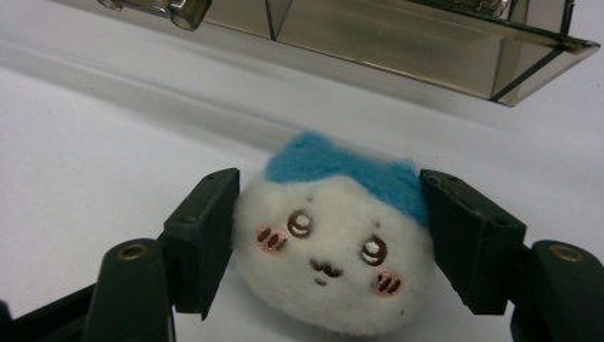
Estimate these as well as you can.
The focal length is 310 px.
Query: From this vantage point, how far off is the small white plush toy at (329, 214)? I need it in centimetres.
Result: 7.2 centimetres
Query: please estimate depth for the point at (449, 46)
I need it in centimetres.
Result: 8.0 centimetres
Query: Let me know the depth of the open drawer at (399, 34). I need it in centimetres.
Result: 8.3 centimetres
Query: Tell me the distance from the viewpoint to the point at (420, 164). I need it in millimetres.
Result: 125 millimetres
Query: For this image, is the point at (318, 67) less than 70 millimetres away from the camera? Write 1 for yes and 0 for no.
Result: 0
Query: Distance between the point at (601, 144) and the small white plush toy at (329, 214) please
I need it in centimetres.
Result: 13.1 centimetres
